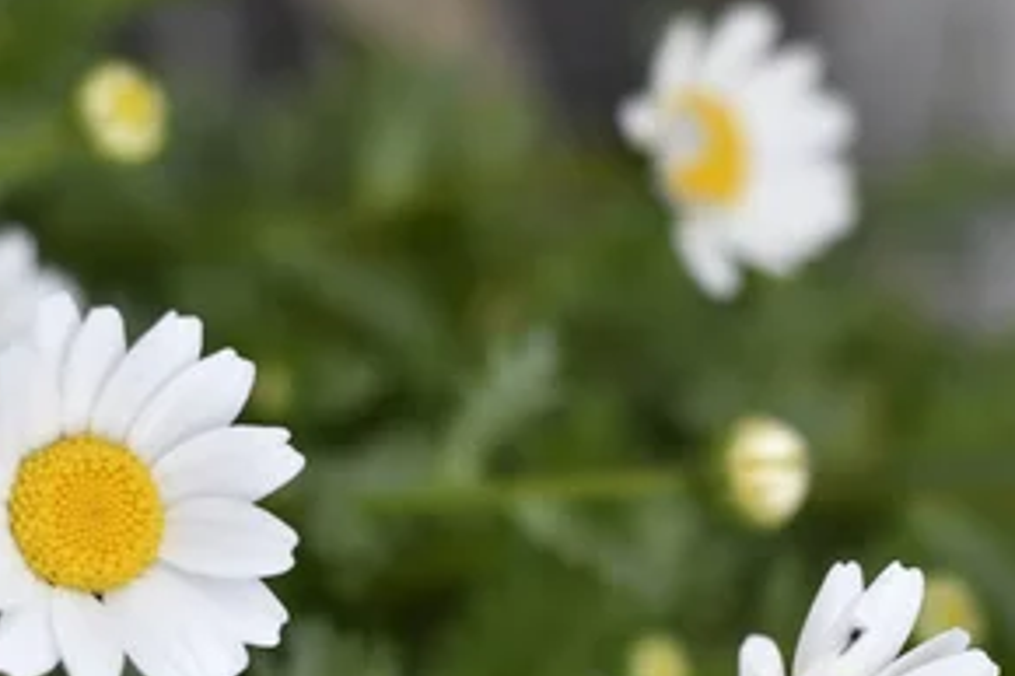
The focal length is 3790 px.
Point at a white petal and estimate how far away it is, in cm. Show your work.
Position in the image: (229, 464)
Opposite edges: (155, 478), (299, 453)
Size in pixels = sqrt((299 - 155)**2 + (478 - 453)**2) = 146 px
True size ~ 1.0 cm
Distance from the camera = focal length * true size / size in pixels = 3790 * 1.0 / 146 = 26.0 cm
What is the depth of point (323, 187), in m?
0.392
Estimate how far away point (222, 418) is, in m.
0.272
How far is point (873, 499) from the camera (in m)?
0.378
